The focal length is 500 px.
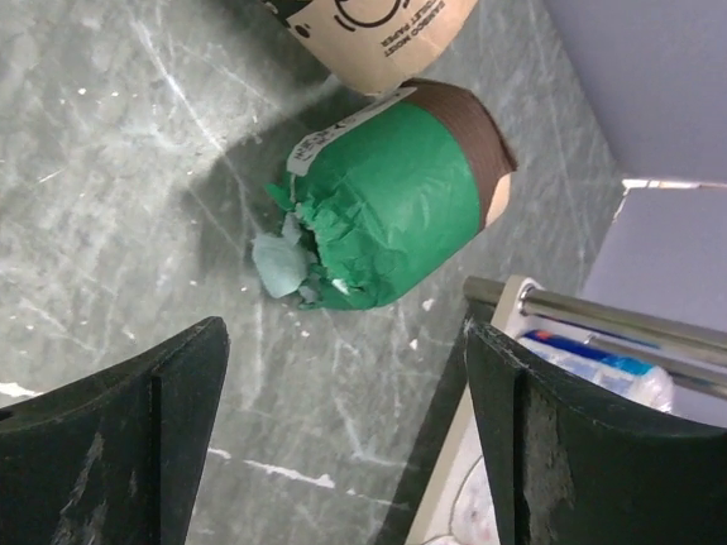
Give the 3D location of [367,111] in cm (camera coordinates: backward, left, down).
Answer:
(-30.8, -0.2, -10.0)

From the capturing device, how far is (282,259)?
0.290 m

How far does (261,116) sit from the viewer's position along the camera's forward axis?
0.321 metres

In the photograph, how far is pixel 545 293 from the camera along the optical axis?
0.437 meters

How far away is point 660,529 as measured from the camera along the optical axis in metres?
0.061

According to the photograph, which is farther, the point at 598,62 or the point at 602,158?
the point at 602,158

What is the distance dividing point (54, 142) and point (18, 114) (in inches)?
0.75

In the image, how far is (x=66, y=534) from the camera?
0.226ft

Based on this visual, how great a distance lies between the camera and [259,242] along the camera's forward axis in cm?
29.0

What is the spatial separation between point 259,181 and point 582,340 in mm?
327

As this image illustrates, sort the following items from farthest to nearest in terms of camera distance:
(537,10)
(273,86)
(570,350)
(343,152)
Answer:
(537,10)
(570,350)
(273,86)
(343,152)

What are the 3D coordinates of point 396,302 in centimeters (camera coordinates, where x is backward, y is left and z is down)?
(-43.4, -2.9, 2.6)

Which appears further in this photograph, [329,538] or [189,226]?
[329,538]

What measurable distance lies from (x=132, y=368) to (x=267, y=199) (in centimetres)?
24.5

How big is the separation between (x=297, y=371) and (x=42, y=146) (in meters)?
0.220

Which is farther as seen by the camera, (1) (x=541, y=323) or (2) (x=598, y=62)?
(2) (x=598, y=62)

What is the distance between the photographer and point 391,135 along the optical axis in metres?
0.287

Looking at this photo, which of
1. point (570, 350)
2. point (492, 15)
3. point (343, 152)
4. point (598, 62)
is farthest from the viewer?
point (598, 62)

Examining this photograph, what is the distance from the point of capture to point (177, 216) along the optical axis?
11.72 inches

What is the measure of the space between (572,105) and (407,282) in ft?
1.280

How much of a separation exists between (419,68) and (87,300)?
0.746 ft

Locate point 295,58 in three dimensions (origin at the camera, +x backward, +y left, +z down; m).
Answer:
(-0.329, 0.045, -0.142)

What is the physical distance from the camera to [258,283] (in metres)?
0.342
